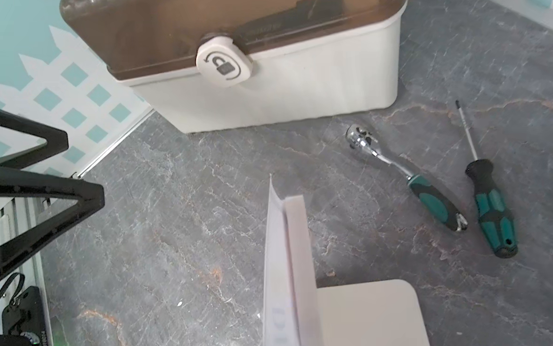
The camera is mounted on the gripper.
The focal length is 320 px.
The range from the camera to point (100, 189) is 0.197 m.
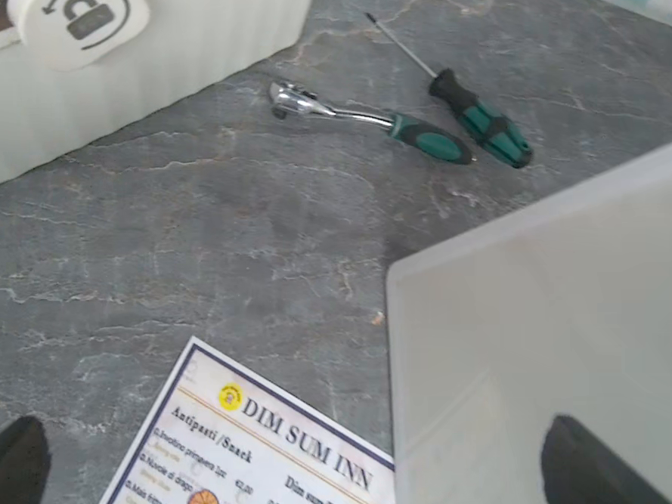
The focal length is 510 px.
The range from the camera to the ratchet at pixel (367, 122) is 0.347 m.
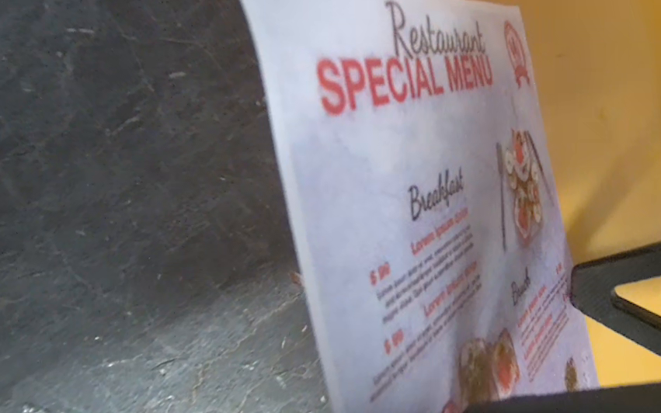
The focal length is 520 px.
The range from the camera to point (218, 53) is 0.165 m.
